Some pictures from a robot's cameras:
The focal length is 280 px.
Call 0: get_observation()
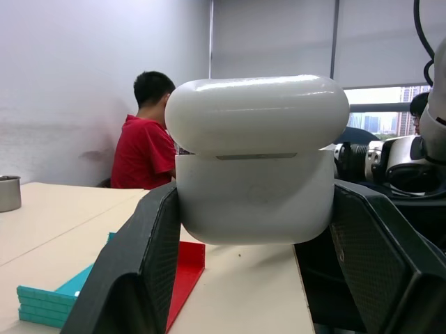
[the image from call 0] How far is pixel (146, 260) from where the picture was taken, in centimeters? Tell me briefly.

The camera is separated from pixel (146, 260) by 6 cm.

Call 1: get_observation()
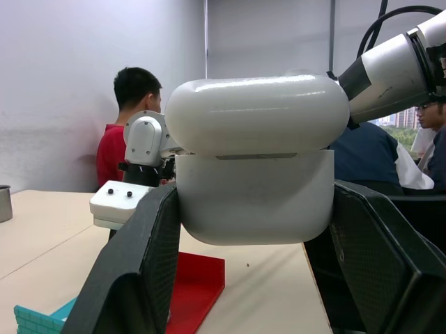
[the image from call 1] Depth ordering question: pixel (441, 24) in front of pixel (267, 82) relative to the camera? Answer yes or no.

no

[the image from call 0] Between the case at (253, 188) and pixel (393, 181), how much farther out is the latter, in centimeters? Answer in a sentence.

The difference in camera distance, pixel (393, 181) minus the case at (253, 188), is 27 cm.

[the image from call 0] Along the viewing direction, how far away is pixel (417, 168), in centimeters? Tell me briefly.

The picture puts pixel (417, 168) at a depth of 33 cm.

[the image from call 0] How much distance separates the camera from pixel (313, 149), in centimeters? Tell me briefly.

Pixel (313, 149) lies at roughly 8 cm from the camera.

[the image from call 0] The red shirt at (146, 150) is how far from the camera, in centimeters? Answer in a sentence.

Looking through the camera, the red shirt at (146, 150) is about 110 cm away.

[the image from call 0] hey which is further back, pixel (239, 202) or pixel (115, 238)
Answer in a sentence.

Of pixel (239, 202) and pixel (115, 238), the one with the larger depth is pixel (239, 202).

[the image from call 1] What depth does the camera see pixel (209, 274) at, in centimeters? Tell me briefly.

The z-distance from the camera to pixel (209, 274) is 34 cm.

